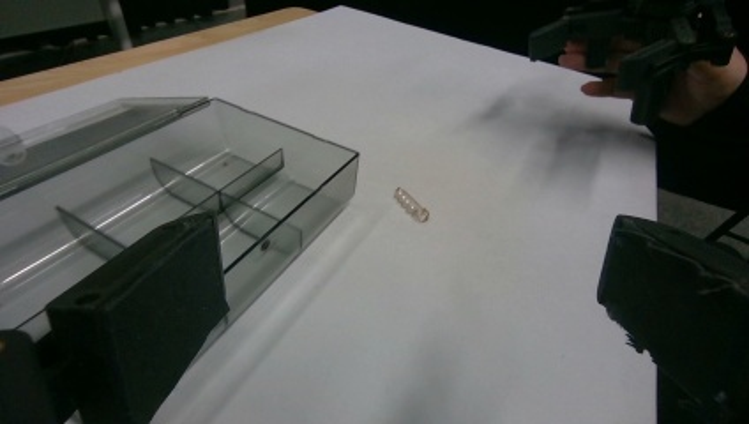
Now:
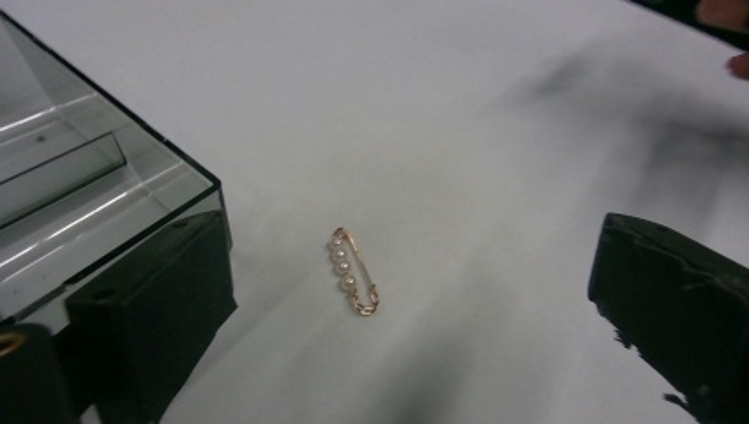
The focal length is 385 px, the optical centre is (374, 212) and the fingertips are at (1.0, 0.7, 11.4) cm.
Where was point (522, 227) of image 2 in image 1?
[493, 181]
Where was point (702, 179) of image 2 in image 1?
[588, 154]
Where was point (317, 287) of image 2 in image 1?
[395, 213]
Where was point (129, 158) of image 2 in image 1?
[287, 162]
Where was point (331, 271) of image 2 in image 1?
[400, 206]
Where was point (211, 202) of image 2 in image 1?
[352, 165]
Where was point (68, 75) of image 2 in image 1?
[250, 117]
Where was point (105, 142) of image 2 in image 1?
[276, 154]
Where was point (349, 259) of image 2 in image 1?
[408, 200]
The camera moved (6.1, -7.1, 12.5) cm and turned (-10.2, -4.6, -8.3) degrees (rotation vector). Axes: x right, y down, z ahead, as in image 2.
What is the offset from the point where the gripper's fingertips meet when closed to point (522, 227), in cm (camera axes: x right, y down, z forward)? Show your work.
In image 1: (493, 181)
Lens distortion: small
With the camera's turn undone = (493, 181) rotated by (10.2, 4.6, 8.3) degrees = (540, 130)
Disparity in y = 130 - 227 = -97 px
Pixels from centre = 130 - 212 = -82 px
Depth = (focal length * move down - pixels from centre * move ahead) / disparity = (385 * (-7.1) - (-82) * 12.5) / (-97) = (-2733.5 - (-1025)) / (-97) = -1708.5 / (-97) = 17.6 cm
Right of the camera = (x - centre x) * depth / focal length = (522 - 374) * 17.6 / 385 = 6.8 cm
Down from the camera = (y - centre y) * depth / focal length = (227 - 212) * 17.6 / 385 = 0.7 cm
Offset = (right, down, depth) - fingertips = (6.8, 0.7, 17.6) - (1.0, 0.7, 11.4) = (5.8, 0.0, 6.2) cm
Between the fingers? no
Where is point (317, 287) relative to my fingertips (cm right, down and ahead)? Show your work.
In image 1: (395, 213)
Lens distortion: small
With the camera's turn undone = (395, 213) rotated by (10.2, 4.6, 8.3) degrees = (431, 149)
Disparity in y = 149 - 287 = -138 px
Pixels from centre = 149 - 212 = -63 px
Depth = (focal length * move down - pixels from centre * move ahead) / disparity = (385 * (-7.1) - (-63) * 12.5) / (-138) = (-2733.5 - (-787.5)) / (-138) = -1946 / (-138) = 14.1 cm
Right of the camera = (x - centre x) * depth / focal length = (317 - 374) * 14.1 / 385 = -2.1 cm
Down from the camera = (y - centre y) * depth / focal length = (287 - 212) * 14.1 / 385 = 2.7 cm
Offset = (right, down, depth) - fingertips = (-2.1, 2.7, 14.1) - (1.0, 0.7, 11.4) = (-3.1, 2.0, 2.7) cm
Between the fingers? no
